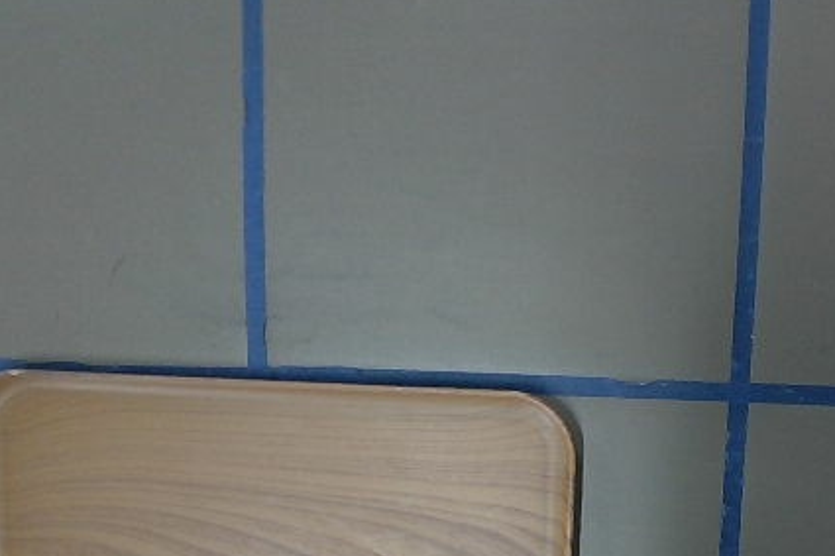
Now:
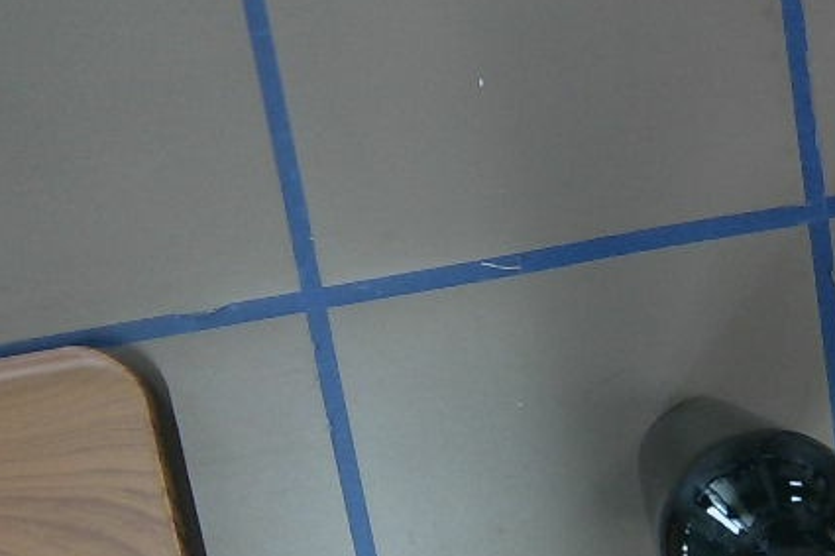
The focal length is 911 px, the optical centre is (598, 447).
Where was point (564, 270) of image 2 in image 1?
out of view
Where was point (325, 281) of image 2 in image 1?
[754, 378]
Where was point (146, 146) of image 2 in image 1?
[624, 223]
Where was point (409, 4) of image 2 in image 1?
out of view
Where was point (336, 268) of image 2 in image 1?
[768, 368]
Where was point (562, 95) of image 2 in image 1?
out of view
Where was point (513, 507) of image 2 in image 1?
out of view
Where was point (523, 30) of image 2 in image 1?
out of view
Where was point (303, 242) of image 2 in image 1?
[744, 340]
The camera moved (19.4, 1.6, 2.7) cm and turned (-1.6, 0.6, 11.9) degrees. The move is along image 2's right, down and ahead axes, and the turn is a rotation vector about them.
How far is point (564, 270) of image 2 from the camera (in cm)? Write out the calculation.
In image 1: out of view, so can't triangulate
Depth by eye ~ 43.4 cm
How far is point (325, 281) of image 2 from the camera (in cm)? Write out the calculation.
In image 1: (754, 378)
Lens distortion: small
Corrected for the turn = (754, 378) rotated by (1.6, -0.6, -11.9) degrees = (724, 323)
Disparity in x = 724 - 325 = 399 px
Pixels from centre = 724 - 598 = 126 px
Depth = (focal length * move right - pixels from centre * move ahead) / disparity = (911 * 19.4 - 126 * 2.7) / 399 = (17673.4 - 340.2) / 399 = 17333.2 / 399 = 43.4 cm
